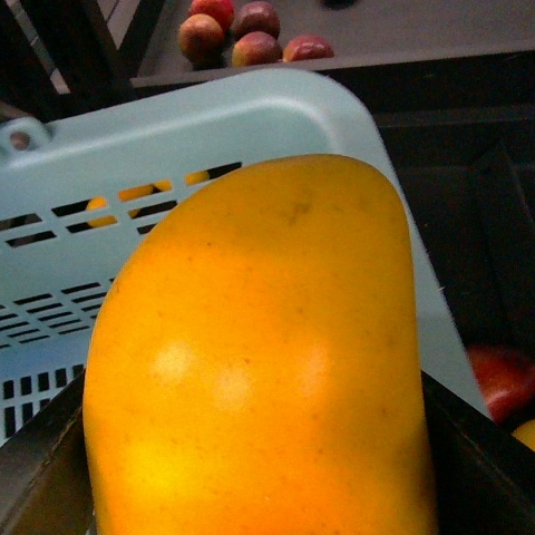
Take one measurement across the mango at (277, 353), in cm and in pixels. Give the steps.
Physical size ≈ 5.5 cm
Edges: (87, 371), (417, 340)
Size in the image = sqrt((417 - 87)^2 + (371 - 340)^2) = 331 px
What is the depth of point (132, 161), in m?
0.171
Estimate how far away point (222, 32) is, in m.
0.807
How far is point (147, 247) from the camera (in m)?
0.076
